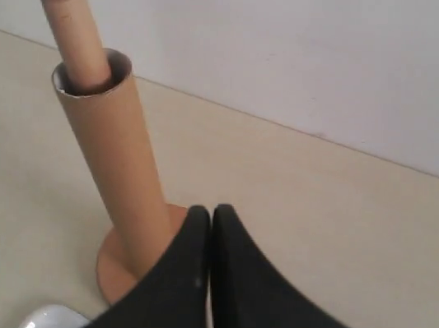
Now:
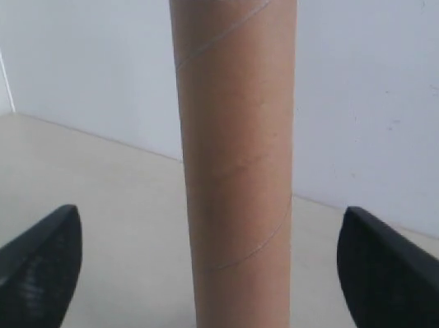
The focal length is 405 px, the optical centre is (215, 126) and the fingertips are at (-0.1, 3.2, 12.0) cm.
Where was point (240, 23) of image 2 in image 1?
[93, 108]
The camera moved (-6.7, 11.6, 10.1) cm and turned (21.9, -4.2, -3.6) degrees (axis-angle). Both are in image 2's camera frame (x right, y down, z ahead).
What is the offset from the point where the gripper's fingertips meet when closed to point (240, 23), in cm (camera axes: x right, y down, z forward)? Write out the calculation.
Match in image 1: (93, 108)
Lens distortion: small
Corrected for the turn = (93, 108) rotated by (-21.9, 4.2, 3.6) degrees = (116, 260)
Disparity in y = 260 − 23 = 237 px
Pixels from centre = 260 − 126 = 134 px
Depth = (focal length × move down − pixels from centre × move ahead) ÷ disparity = (405 × 11.6 − 134 × 10.1) ÷ 237 = (4698 − 1353.4) ÷ 237 = 3344.6 ÷ 237 = 14.1 cm
Right of the camera = (x − centre x) × depth ÷ focal length = (240 − 215) × 14.1 ÷ 405 = 0.9 cm
Down from the camera = (y − centre y) × depth ÷ focal length = (23 − 126) × 14.1 ÷ 405 = -3.6 cm
Offset = (right, down, depth) − fingertips = (0.9, -3.6, 14.1) − (-0.1, 3.2, 12.0) = (1.0, -6.8, 2.1) cm
If I closed now, would that point be between the fingertips? no
